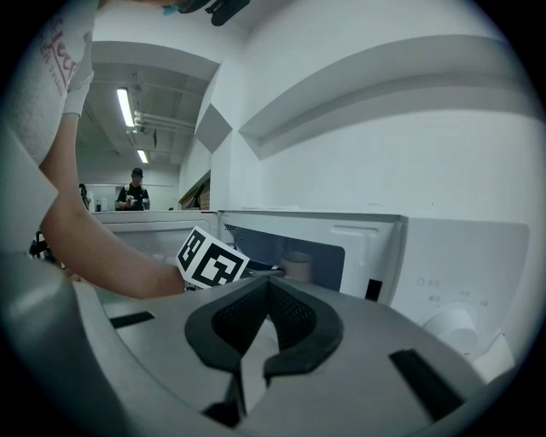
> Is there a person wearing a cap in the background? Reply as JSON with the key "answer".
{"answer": "yes"}
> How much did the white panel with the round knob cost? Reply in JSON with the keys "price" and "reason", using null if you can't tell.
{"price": null, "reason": "I can't tell the price from a photo."}
> The cup at pixel x=297, y=265 or the spot at x=267, y=169: which one is farther away from the camera?
The spot at x=267, y=169
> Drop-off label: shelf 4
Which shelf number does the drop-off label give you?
Shelf 4
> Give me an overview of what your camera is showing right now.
My dark gripper fingers are in the foreground, in front of a white appliance-like panel with a dark window and a round knob. Someone's bare arm reaches in from the left, near a white block with black square markings. Farther back is a room with bright ceiling lights and a person in dark clothes and a cap.
> Assess if the spot at x=173, y=160 is at a larger distance from the camera than the spot at x=171, y=216.
Yes
